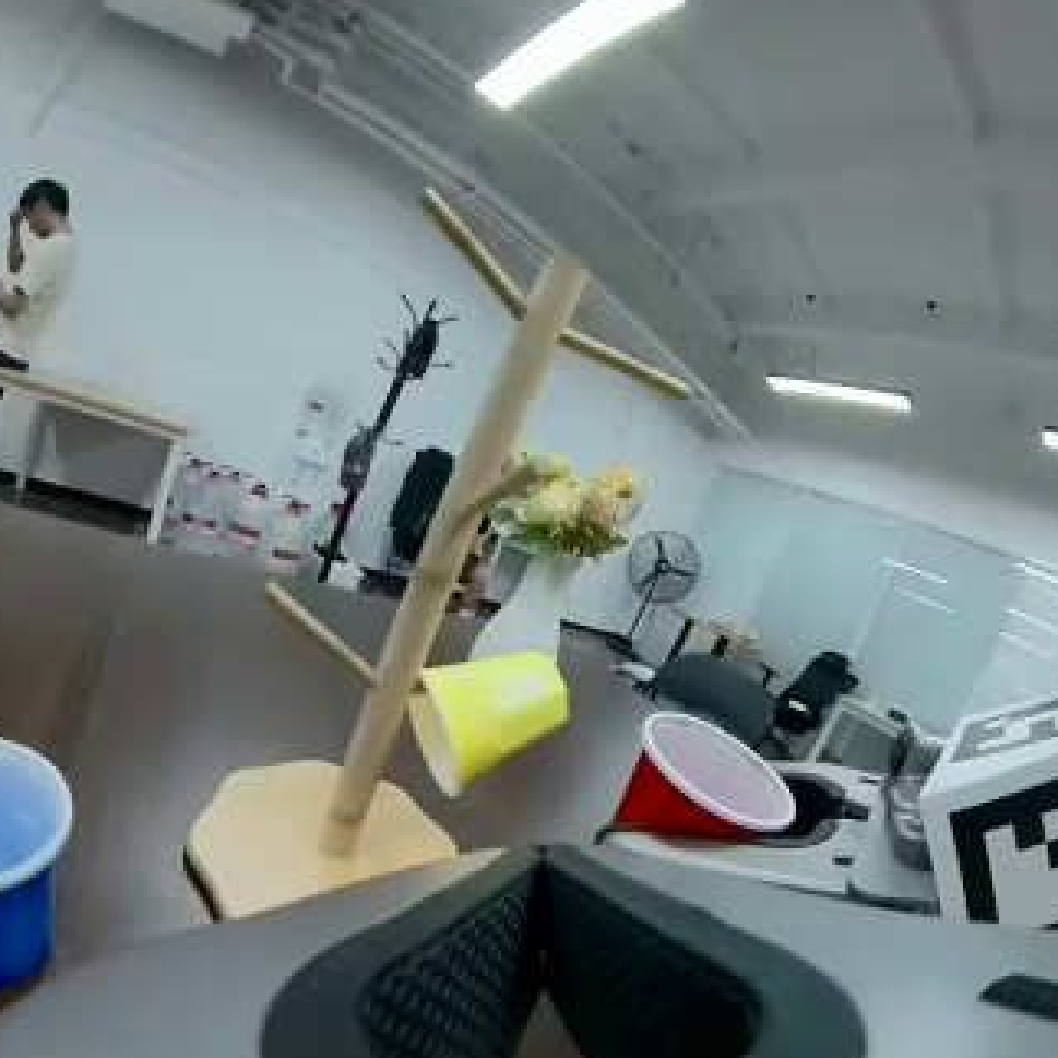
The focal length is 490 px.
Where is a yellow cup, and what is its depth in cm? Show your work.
Pixel: (473, 712)
Edge pixels: (457, 665), (514, 749)
Span in pixels = sqrt((514 - 457)^2 + (749 - 665)^2) = 102 px
Real span: about 5.2 cm
Distance from the camera = focal length * real span / span in pixels = 490 * 5.2 / 102 = 25.0 cm
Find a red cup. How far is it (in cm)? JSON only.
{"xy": [705, 768], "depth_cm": 22.6}
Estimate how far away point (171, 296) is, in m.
2.22
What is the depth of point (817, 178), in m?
2.18
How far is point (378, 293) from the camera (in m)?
2.89
